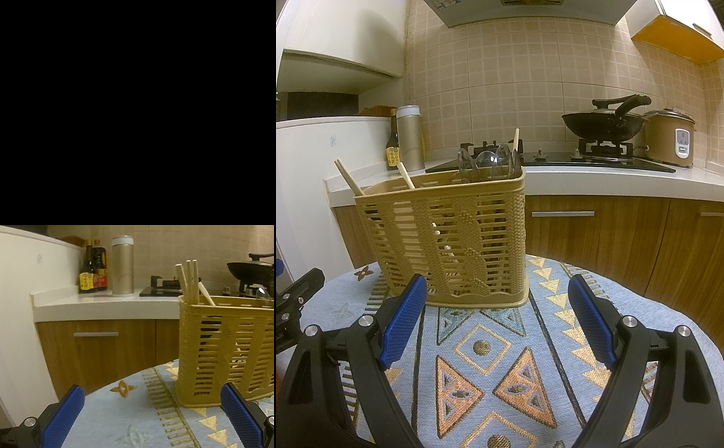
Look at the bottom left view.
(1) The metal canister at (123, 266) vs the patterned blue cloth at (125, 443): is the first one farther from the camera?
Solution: yes
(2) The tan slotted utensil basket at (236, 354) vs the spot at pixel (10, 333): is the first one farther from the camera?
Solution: no
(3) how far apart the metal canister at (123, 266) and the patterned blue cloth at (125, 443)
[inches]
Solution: 19.0
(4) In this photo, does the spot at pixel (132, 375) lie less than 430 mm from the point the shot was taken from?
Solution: yes
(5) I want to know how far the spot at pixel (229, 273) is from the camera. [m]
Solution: 0.902
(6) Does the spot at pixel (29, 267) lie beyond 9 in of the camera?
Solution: yes
